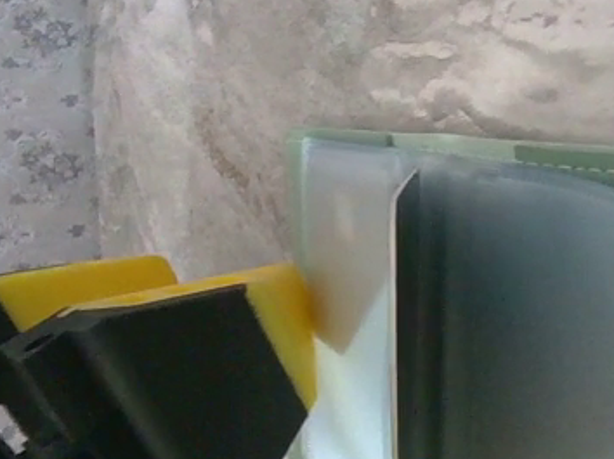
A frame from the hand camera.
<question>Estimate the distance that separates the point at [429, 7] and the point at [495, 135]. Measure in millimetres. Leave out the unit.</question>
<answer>35</answer>
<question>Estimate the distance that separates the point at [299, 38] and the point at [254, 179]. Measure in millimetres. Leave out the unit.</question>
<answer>59</answer>
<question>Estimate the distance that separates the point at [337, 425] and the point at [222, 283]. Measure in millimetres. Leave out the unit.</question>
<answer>48</answer>
